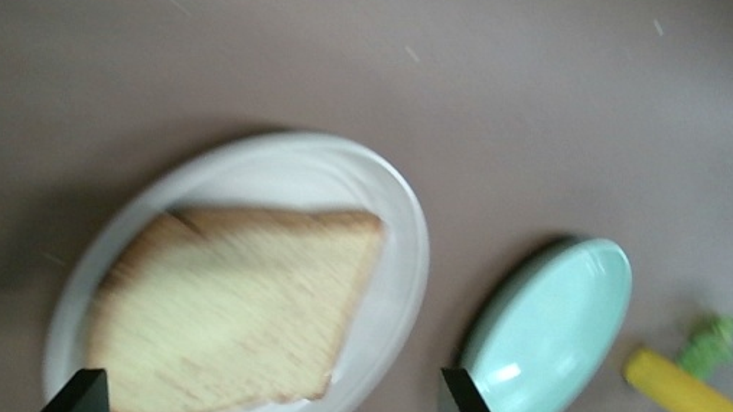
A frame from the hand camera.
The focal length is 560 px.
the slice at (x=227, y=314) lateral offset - left by 3.0 centimeters
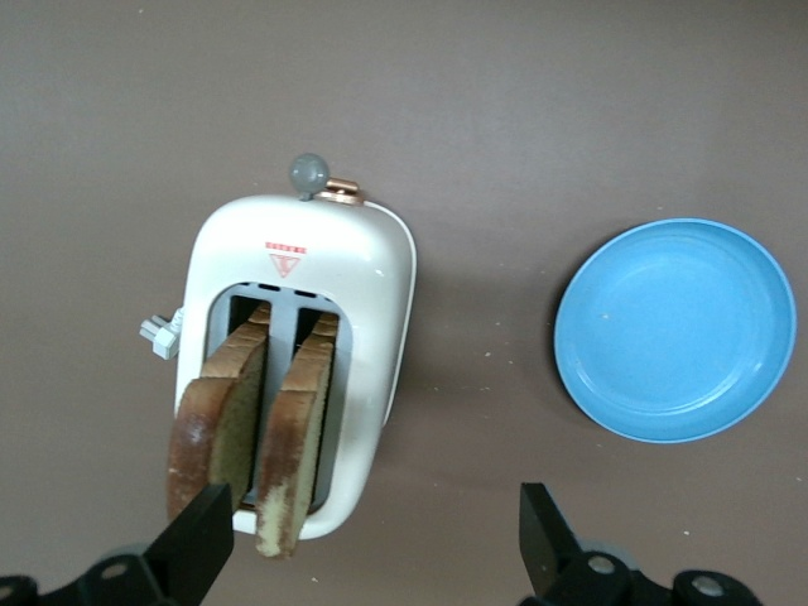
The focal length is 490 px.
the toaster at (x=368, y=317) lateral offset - left by 1.4 centimeters
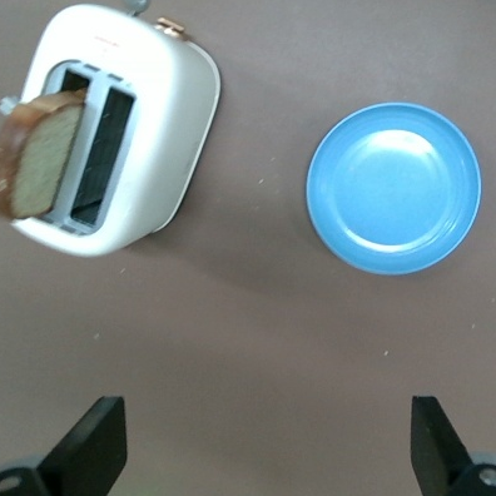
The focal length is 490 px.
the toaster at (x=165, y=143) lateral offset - left by 11.3 centimeters
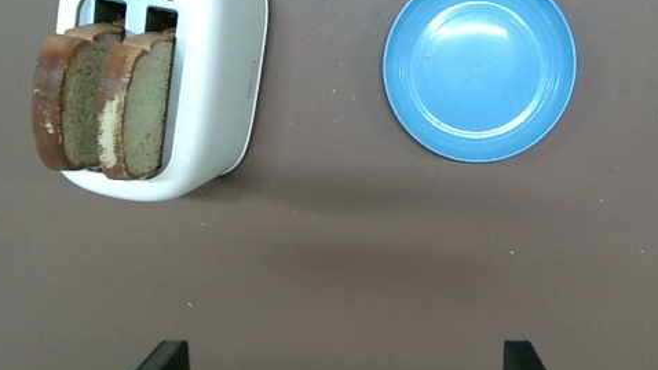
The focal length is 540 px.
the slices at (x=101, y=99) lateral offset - left by 17.6 centimeters
